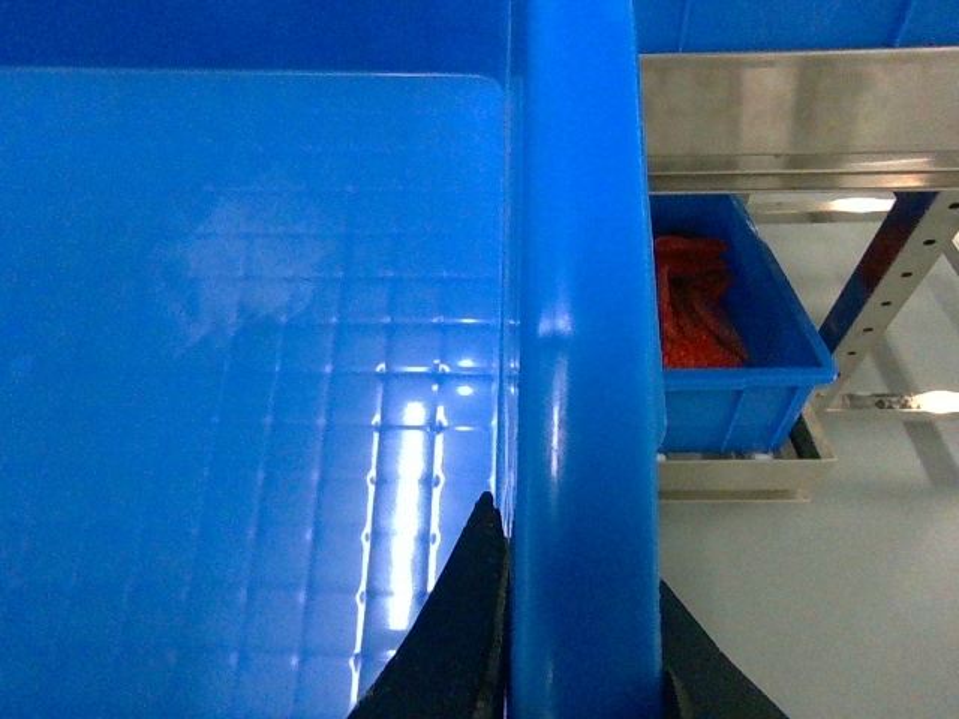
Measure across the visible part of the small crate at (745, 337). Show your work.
Actual size ≈ 39.5 cm
Opposite edges: (739, 203), (751, 451)
Size in pixels = √((751 − 739)² + (451 − 203)²) = 248 px
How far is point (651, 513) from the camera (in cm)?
6.9
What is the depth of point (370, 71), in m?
0.282
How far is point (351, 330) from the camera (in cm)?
24.7
